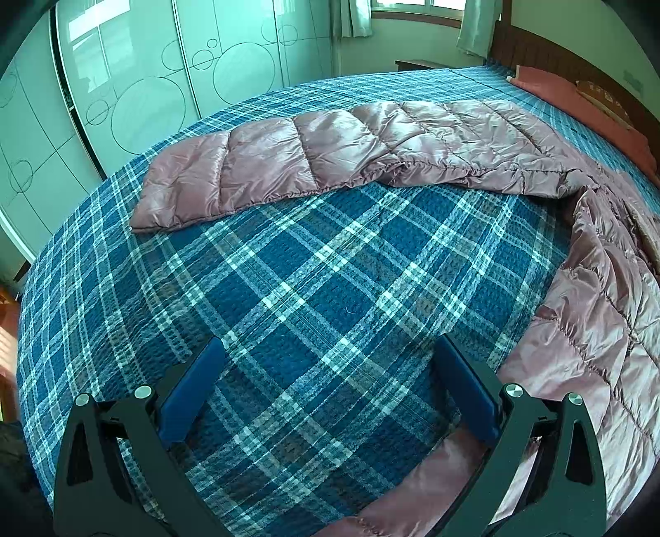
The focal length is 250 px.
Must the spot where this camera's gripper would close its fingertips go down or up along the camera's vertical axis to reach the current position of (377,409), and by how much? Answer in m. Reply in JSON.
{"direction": "down", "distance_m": 0.023}

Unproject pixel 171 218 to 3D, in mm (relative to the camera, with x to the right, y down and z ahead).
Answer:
(-111, -35, 153)

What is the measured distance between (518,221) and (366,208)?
0.392 feet

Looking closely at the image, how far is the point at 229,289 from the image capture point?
0.420 feet

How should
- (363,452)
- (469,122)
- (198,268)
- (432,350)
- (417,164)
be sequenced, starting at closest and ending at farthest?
(363,452), (432,350), (198,268), (417,164), (469,122)

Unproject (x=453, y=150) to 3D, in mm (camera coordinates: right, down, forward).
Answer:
(106, -101, 185)

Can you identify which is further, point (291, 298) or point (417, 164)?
point (417, 164)

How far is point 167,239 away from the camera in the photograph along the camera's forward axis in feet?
0.496

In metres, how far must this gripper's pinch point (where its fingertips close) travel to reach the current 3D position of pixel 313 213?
0.077

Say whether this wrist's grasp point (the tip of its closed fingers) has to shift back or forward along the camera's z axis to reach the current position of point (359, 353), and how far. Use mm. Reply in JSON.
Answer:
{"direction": "back", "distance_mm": 22}

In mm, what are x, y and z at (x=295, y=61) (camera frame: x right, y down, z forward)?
(-282, -1732, 1606)

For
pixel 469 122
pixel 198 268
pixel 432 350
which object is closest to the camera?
pixel 432 350

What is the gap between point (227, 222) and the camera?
157 mm

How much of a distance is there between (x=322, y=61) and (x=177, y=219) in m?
2.437

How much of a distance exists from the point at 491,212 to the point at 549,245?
0.180 feet

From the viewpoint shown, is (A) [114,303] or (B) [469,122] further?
(B) [469,122]

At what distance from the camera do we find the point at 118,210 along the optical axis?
17.6 cm

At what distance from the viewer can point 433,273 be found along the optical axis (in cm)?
13.1

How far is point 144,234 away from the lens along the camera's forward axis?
6.09 inches

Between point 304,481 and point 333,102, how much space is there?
35.4 cm

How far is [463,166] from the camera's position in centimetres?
17.1

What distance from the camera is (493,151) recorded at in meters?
0.183

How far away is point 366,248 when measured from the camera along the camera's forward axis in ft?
0.465

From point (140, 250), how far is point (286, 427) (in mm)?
151

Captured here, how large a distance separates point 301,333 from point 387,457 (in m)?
0.068

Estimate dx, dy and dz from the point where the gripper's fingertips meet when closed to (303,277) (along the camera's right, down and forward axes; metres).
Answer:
(-0.013, -0.031, 0.001)

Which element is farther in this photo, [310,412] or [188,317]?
[188,317]
